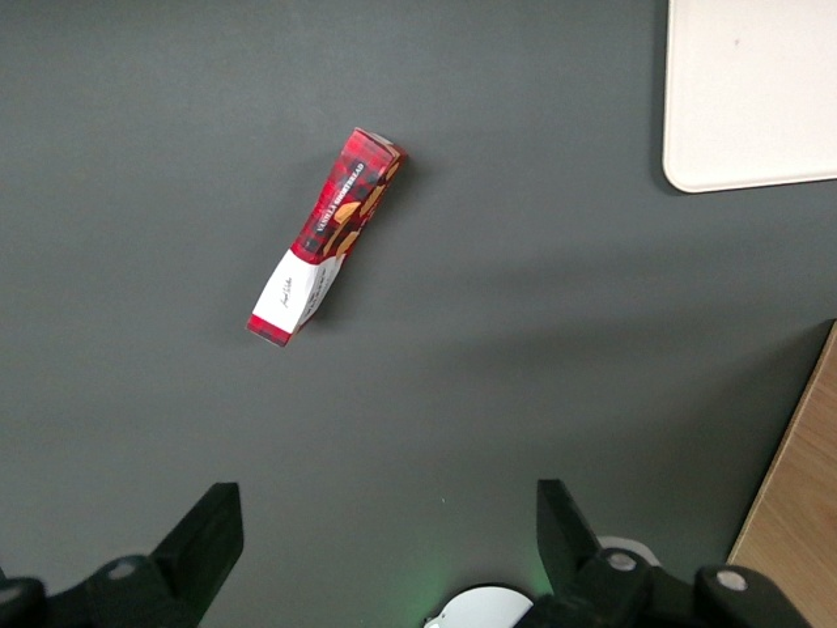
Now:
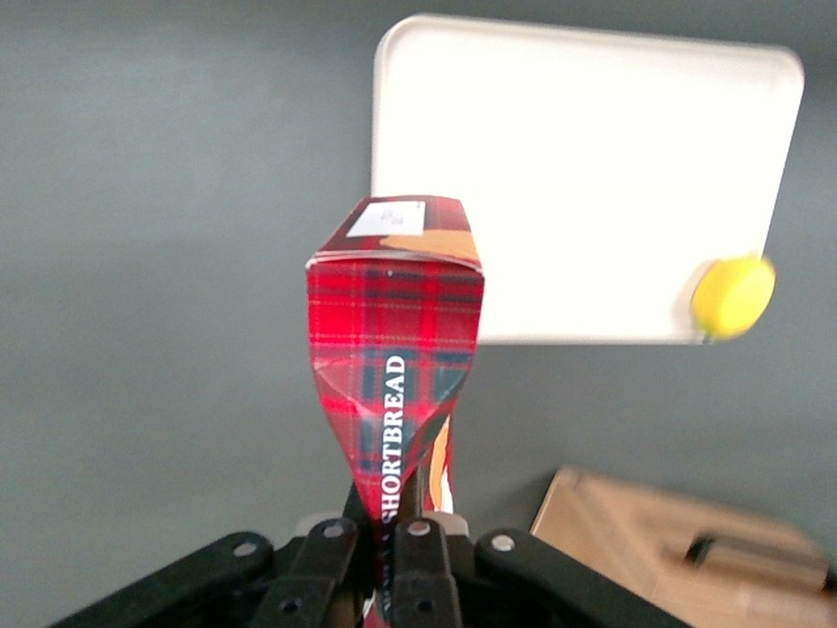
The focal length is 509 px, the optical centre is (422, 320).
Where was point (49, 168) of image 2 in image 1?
[399, 81]
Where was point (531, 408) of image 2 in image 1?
[811, 259]
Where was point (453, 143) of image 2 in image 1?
[739, 0]
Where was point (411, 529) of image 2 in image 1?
on the gripper
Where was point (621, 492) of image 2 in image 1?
out of view
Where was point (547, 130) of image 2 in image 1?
out of view
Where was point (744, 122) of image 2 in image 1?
out of view
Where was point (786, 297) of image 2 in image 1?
out of view
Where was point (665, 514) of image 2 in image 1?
out of view
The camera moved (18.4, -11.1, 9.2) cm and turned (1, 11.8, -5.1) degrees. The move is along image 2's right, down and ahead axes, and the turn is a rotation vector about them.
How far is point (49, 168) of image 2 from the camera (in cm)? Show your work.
Same point in image 1: (399, 81)
Lens distortion: small
With the camera's turn undone = (399, 81) rotated by (-1, -11.8, 5.1) degrees = (314, 80)
Parallax in x = 314 - 49 = 265 px
Pixels from centre = 314 - 422 = -108 px
Depth = (focal length * move right - pixels from centre * move ahead) / parallax = (509 * 18.4 - (-108) * 9.2) / 265 = (9365.6 - (-993.6)) / 265 = 10359.2 / 265 = 39.1 cm
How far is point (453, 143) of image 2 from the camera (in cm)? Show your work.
Same point in image 1: (739, 0)
Lens distortion: small
With the camera's turn undone = (739, 0) rotated by (-1, -11.8, 5.1) degrees = (629, 65)
Parallax in x = 629 - 453 = 176 px
Pixels from centre = 629 - 422 = 207 px
Depth = (focal length * move right - pixels from centre * move ahead) / parallax = (509 * 18.4 - 207 * 9.2) / 176 = (9365.6 - 1904.4) / 176 = 7461.2 / 176 = 42.4 cm
